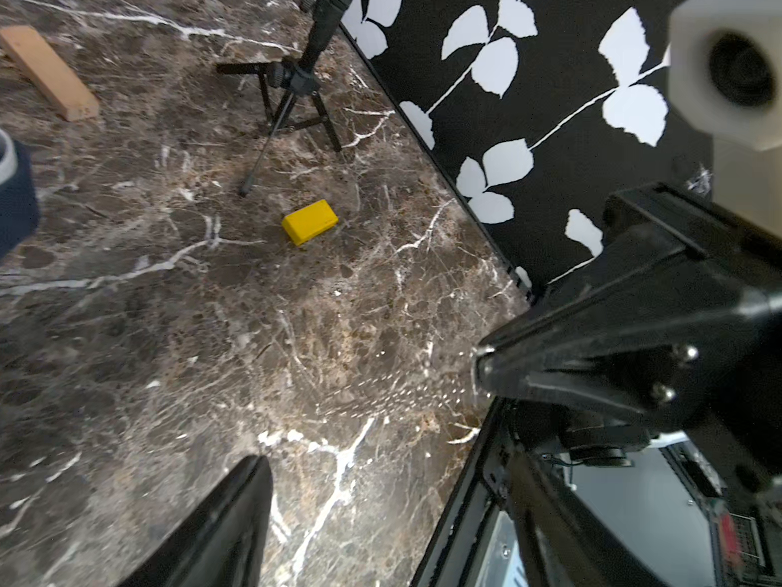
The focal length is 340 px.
<question>Test item: indicate whether the small yellow block is located left or right of the gripper.
1: right
2: left</question>
<answer>2</answer>
<question>how far forward along the approach axis is the small yellow block relative to the finger tips
1: 42.0 cm
2: 29.4 cm</question>
<answer>2</answer>
